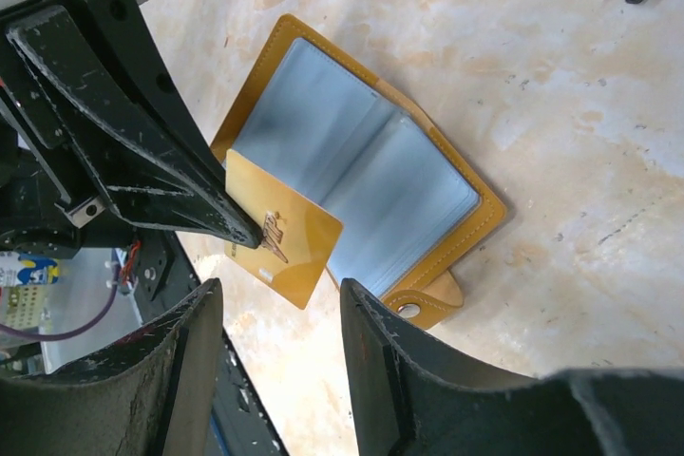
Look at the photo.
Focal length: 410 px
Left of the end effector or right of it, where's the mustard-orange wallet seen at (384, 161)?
Right
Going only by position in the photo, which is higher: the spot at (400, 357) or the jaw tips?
The jaw tips
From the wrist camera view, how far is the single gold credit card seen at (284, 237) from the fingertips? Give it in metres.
About 0.032 metres
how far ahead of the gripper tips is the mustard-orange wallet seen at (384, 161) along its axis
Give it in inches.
About 3.4 inches
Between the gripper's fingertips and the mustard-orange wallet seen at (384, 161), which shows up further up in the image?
The mustard-orange wallet seen at (384, 161)
